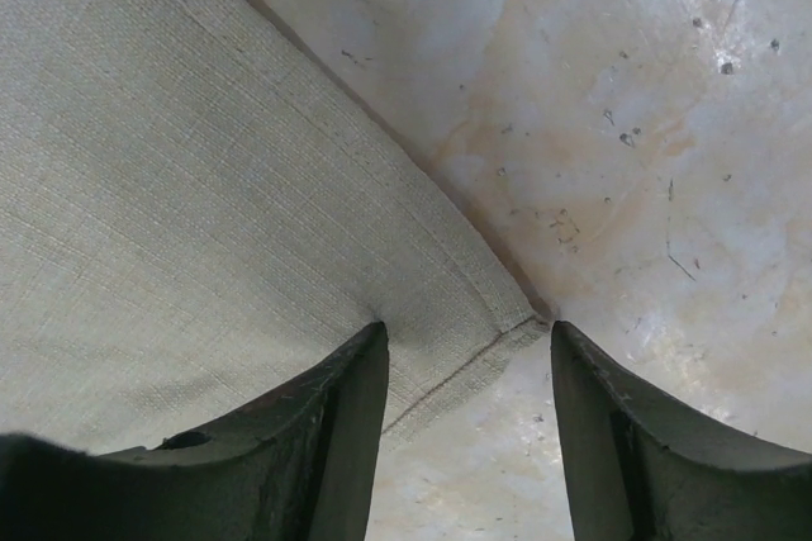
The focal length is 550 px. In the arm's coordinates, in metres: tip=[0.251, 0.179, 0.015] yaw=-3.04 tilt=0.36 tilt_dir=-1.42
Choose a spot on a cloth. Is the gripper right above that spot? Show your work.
Cloth: at (198, 221)
Going straight down, the gripper lands at: (469, 329)
Error right in the image ~ -0.066 m
Error up in the image ~ 0.033 m
Image right, in the arm's axes = (cos(yaw), sin(yaw)) = (cos(-3.04), sin(-3.04)) = (-0.995, -0.101)
Image up, in the arm's axes = (-sin(yaw), cos(yaw)) = (0.101, -0.995)
Move = error right * image right + error up * image up = -0.066 * (-0.995, -0.101) + 0.033 * (0.101, -0.995) = (0.069, -0.026) m
New position = tip + move = (0.251, 0.179) + (0.069, -0.026) = (0.320, 0.153) m
Distance to move = sqrt(0.069**2 + (-0.026)**2) = 0.074 m
Lined up (within 0.02 m)? 0.074 >= 0.02, so no
